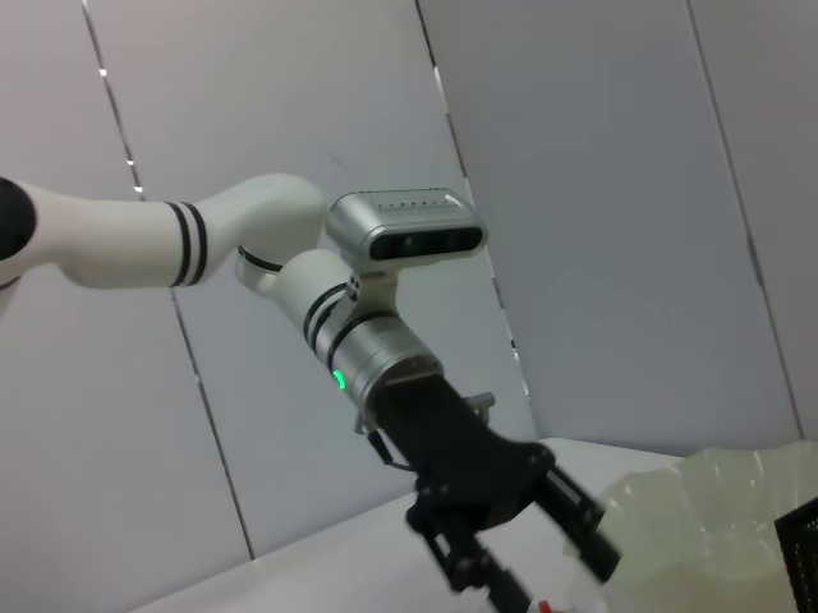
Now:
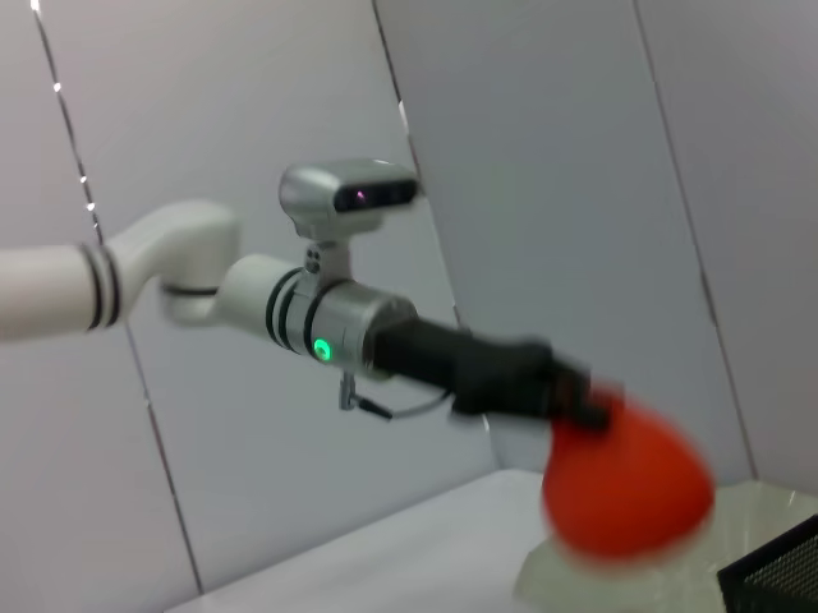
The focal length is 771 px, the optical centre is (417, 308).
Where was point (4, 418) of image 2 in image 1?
[63, 393]
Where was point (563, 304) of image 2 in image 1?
[604, 272]
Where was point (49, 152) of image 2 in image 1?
[97, 135]
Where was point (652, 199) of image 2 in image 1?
[695, 163]
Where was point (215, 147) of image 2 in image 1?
[256, 126]
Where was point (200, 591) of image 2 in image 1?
[251, 555]
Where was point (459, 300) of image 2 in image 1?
[498, 272]
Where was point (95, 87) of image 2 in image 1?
[138, 69]
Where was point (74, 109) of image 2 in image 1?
[120, 96]
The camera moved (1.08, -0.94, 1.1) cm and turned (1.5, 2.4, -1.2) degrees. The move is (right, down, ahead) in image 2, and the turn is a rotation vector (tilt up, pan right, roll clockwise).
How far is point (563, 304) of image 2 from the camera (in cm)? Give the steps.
Match in image 1: (604, 272)
Lens distortion: small
With the camera's turn undone = (604, 272) rotated by (-1.5, -2.4, 1.2) degrees = (570, 296)
Shift in y = 296 - 304 = -8 px, too small to triangulate
Depth by eye ≈ 87.1 cm
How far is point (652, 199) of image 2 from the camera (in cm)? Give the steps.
Match in image 1: (695, 163)
Lens distortion: small
With the camera's turn undone = (695, 163) rotated by (-1.5, -2.4, 1.2) degrees = (661, 191)
Shift in x = 661 - 652 = 9 px, too small to triangulate
Depth by eye ≈ 73.1 cm
